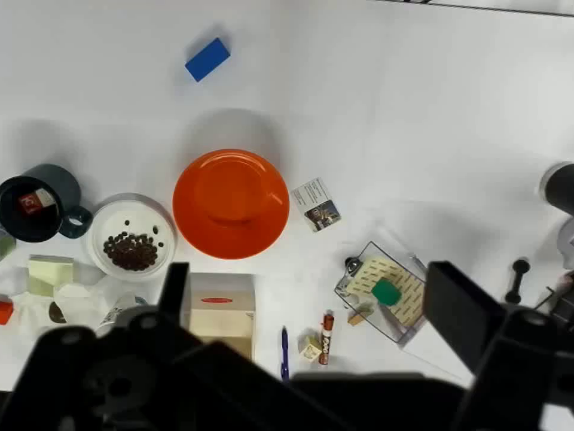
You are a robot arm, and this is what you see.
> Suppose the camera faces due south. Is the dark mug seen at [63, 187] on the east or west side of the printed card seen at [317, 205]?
East.
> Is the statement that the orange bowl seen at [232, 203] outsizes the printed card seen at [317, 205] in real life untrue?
No.
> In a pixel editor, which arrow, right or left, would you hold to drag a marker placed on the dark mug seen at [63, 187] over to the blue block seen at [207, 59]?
Right.
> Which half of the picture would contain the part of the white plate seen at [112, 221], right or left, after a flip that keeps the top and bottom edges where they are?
Right.
